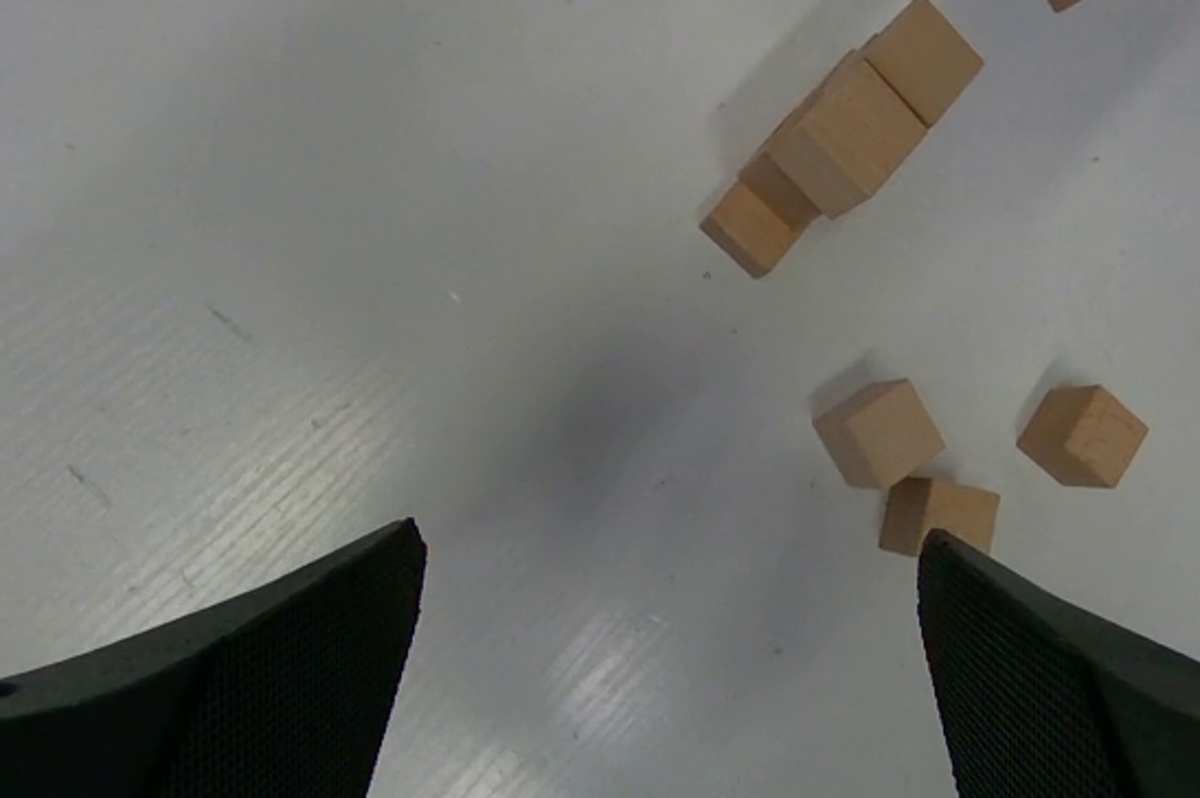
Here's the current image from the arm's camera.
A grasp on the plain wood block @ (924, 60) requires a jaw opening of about 0.029 m.
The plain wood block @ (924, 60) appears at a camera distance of 0.261 m.
